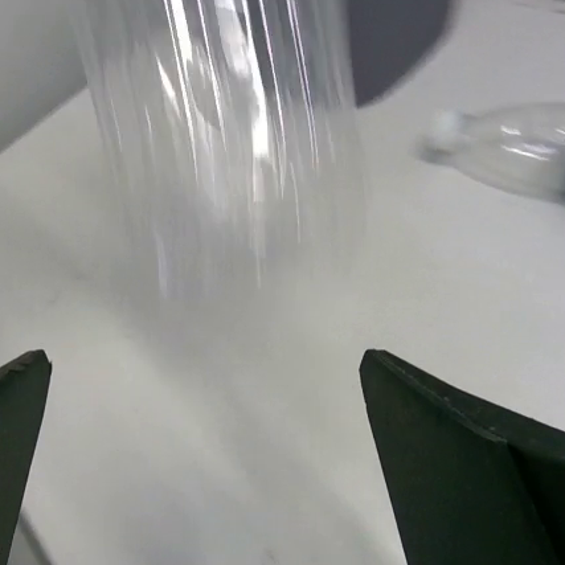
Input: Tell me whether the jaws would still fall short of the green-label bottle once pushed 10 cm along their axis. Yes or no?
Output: yes
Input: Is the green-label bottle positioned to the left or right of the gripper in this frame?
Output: right
